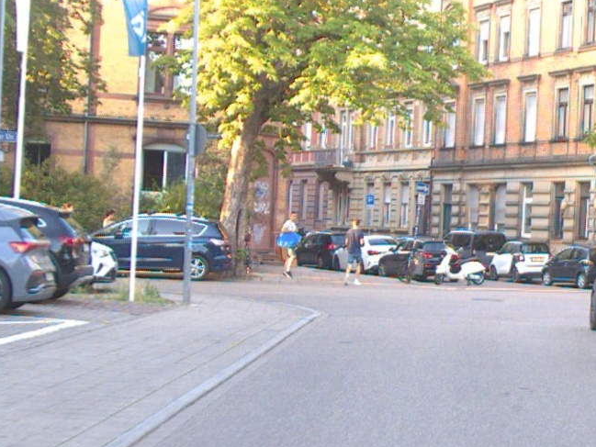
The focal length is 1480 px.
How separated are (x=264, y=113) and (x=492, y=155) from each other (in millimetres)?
23600

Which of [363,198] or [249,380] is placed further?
[363,198]

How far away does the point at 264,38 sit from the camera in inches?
1558

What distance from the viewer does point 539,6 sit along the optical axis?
203ft

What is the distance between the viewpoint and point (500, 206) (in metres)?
65.1

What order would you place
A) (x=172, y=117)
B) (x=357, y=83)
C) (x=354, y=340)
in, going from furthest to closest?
(x=172, y=117)
(x=357, y=83)
(x=354, y=340)

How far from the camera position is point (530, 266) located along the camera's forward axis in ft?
181

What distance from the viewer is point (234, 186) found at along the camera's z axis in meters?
42.4

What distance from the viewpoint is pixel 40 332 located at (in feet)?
64.6

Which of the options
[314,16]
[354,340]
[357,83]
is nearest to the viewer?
[354,340]

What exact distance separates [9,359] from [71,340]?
2822 mm

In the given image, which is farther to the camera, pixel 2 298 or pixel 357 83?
pixel 357 83

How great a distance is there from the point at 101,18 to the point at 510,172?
24773 millimetres

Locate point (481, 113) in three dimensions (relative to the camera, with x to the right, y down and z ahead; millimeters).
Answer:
(8321, -4773, 67021)

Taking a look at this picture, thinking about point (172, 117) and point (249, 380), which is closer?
point (249, 380)

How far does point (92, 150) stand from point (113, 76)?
2572mm

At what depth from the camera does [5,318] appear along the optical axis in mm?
21620

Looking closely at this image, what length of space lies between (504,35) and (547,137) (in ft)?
21.8

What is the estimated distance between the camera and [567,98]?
199ft

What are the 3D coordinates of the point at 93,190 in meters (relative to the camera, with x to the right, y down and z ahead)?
(-6.09, -0.94, 45.76)

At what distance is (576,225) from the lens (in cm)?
5851

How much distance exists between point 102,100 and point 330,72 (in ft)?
47.8

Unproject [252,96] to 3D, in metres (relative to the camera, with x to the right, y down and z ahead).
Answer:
(-1.26, -3.40, 42.39)
